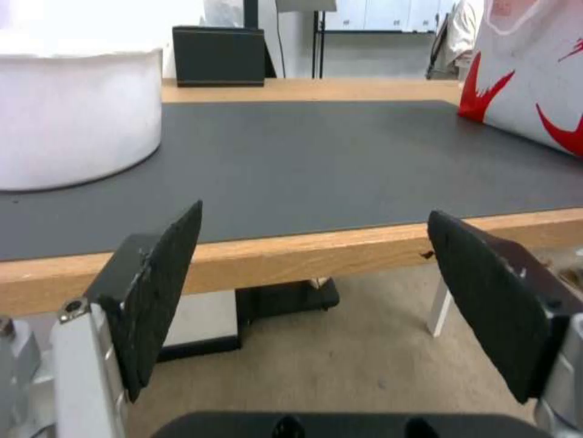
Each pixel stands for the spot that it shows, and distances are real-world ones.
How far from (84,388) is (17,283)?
0.713 ft

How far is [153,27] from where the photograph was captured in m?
0.744

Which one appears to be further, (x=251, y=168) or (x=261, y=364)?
(x=261, y=364)

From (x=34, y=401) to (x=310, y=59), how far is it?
3.168 meters

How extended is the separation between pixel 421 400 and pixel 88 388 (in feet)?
3.911

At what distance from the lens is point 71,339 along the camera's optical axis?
69 mm

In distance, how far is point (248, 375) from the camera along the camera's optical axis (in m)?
1.093

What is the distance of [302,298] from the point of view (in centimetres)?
133.2

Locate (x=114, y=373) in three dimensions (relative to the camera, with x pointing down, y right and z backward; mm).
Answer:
(30, -46, -77)

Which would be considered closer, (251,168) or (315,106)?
(251,168)

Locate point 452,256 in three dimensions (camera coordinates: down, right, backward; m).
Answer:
(0.010, 0.061, -0.111)

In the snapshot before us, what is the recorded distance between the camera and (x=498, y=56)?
44.9cm

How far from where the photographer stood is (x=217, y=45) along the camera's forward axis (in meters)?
0.675

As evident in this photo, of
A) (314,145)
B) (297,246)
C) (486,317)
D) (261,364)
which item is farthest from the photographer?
(261,364)

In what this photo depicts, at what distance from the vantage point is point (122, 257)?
3.60 inches

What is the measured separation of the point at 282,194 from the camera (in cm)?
30.5

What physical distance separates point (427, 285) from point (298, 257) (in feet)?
4.773

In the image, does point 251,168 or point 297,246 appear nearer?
point 297,246

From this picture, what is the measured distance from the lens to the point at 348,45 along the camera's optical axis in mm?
3007

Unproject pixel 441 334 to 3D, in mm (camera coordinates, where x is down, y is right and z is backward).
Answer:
(369, 654, -1263)

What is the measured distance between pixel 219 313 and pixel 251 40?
2.514 feet

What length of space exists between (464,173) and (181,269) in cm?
36.1

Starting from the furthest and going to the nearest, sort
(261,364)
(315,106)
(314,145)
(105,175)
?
1. (261,364)
2. (315,106)
3. (314,145)
4. (105,175)
